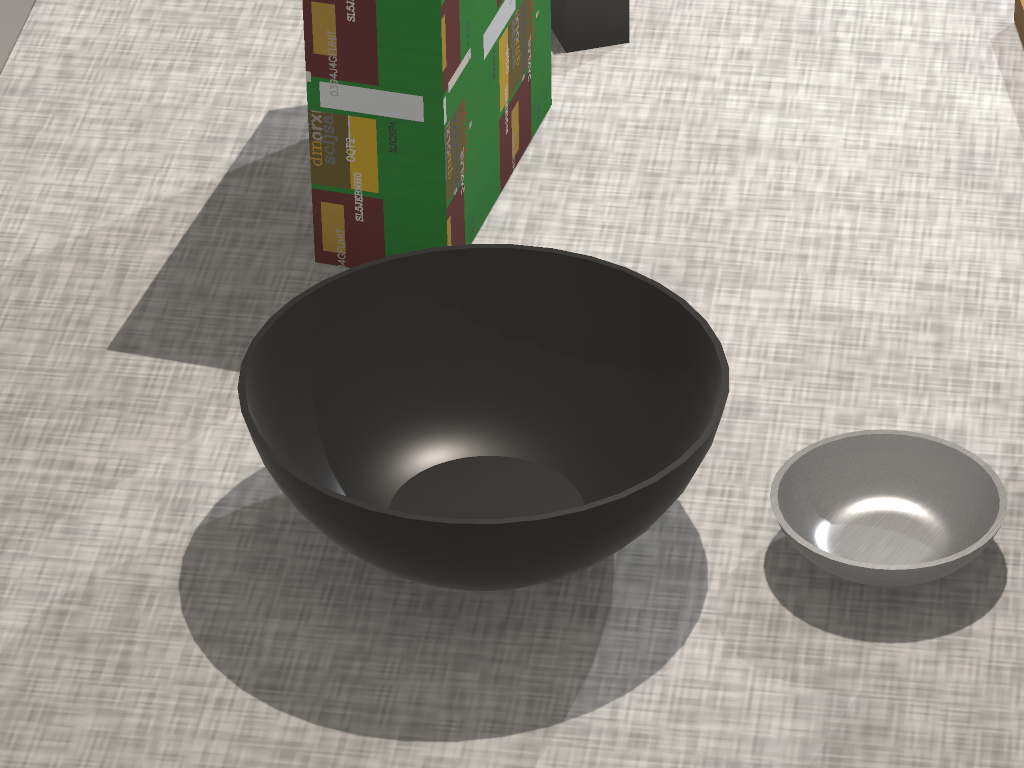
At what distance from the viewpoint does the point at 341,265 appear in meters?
1.895

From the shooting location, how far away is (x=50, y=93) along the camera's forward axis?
2022 millimetres

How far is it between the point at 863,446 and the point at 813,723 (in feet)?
0.508

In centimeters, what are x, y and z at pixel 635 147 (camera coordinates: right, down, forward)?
(5.7, -10.9, 197.5)

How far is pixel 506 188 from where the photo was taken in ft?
6.390

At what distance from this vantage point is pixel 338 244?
74.37 inches

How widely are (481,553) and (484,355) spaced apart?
16.9 cm

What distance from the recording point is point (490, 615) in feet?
5.542

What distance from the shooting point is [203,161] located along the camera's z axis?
1971 millimetres

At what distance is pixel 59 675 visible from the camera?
5.453ft

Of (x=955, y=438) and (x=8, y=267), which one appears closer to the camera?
(x=955, y=438)

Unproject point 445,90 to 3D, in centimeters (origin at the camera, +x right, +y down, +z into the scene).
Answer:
(-2.8, -12.5, 183.0)

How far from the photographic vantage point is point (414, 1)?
5.925 ft

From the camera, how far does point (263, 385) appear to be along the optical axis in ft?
5.650

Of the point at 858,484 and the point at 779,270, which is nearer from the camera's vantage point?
the point at 858,484

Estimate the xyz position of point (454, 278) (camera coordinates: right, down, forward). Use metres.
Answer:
(-0.024, -0.044, 1.780)

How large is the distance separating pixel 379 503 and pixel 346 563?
0.117 feet

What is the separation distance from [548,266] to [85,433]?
20.6cm

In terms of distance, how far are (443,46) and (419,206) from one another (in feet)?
0.269

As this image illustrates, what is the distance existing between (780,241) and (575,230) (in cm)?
9.2
